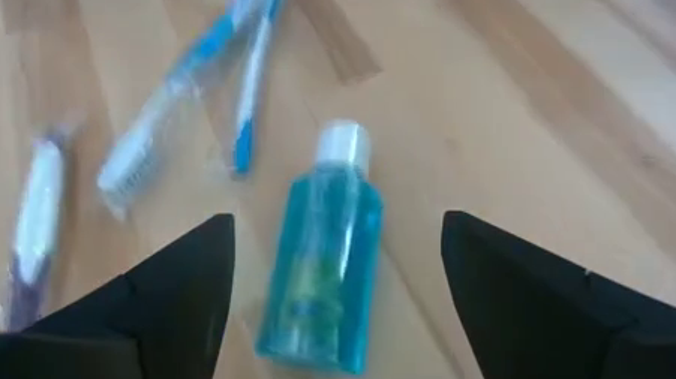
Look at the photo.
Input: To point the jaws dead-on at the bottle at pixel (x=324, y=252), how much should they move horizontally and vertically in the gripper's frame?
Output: Go 0.2 cm to the left and 3.6 cm down.
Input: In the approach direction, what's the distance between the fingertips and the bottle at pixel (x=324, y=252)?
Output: Estimated 4.8 cm.
